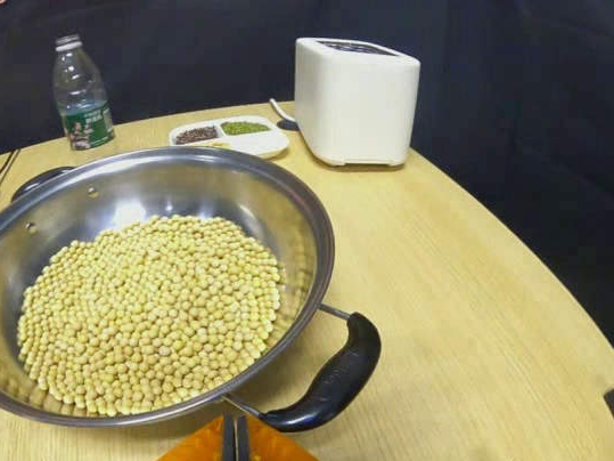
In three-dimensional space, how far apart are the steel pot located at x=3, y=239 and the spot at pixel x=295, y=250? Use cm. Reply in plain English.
I get 22 cm.
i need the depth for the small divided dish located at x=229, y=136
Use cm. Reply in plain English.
About 48 cm from the camera.
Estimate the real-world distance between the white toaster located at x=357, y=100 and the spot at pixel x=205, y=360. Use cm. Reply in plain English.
My estimate is 33 cm.
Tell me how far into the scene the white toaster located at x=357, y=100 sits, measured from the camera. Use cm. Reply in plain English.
Roughly 38 cm.
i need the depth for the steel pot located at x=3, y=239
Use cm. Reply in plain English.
Roughly 21 cm.
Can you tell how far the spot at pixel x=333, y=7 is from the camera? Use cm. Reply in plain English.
It's 67 cm away.
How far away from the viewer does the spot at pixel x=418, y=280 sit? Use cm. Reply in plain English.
I'd estimate 28 cm.
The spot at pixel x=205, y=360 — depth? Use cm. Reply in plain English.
Close to 19 cm.
